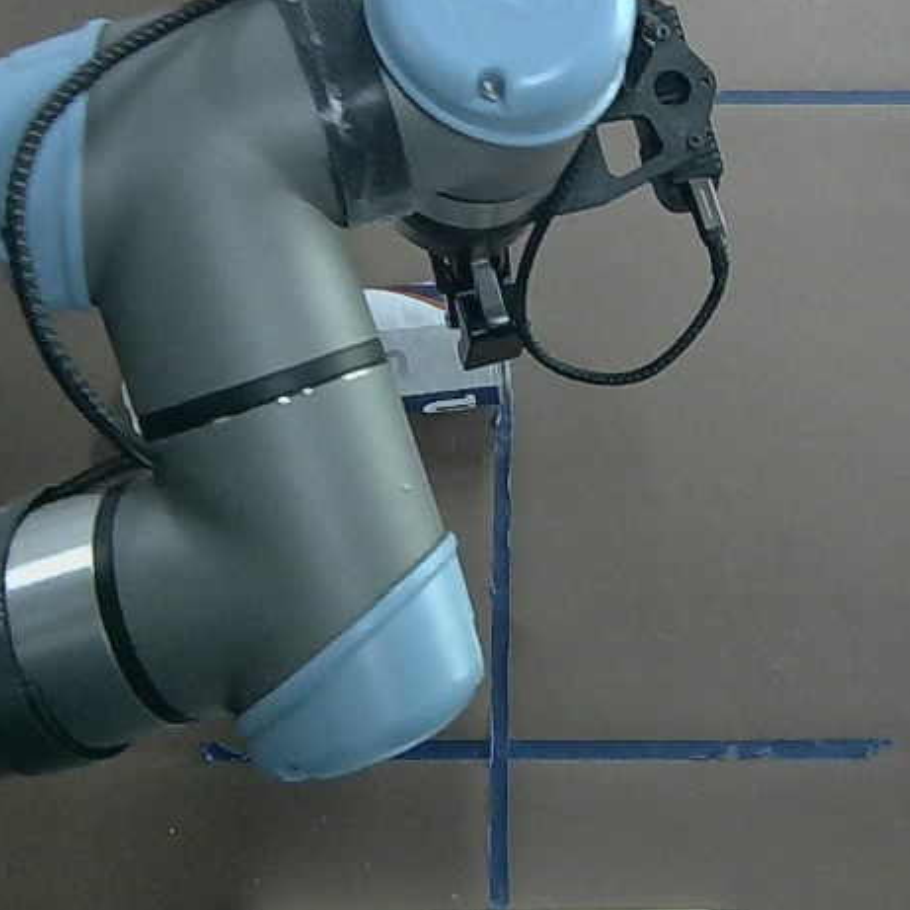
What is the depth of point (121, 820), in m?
0.740
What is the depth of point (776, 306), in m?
0.849
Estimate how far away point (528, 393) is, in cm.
82.6
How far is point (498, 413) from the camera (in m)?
0.822
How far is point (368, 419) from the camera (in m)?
0.390
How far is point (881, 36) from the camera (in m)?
0.916
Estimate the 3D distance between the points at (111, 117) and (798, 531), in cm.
53.5
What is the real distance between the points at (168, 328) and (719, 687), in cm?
48.9
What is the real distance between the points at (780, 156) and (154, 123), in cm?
57.5
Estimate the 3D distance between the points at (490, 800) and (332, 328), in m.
0.452
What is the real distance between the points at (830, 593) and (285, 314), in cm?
50.2
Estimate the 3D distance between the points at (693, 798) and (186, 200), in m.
0.512
